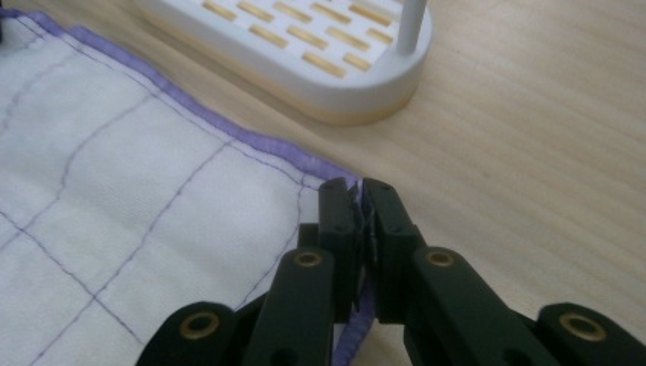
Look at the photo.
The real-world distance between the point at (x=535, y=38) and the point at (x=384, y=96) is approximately 9.1 centimeters.
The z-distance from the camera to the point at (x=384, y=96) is 13.0 centimeters.
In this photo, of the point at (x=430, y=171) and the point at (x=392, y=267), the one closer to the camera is the point at (x=392, y=267).
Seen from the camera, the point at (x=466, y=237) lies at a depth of 12.4 centimeters.
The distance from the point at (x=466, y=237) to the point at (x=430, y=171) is 2.9 centimeters.
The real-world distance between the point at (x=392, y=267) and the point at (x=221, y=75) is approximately 13.0 centimeters.
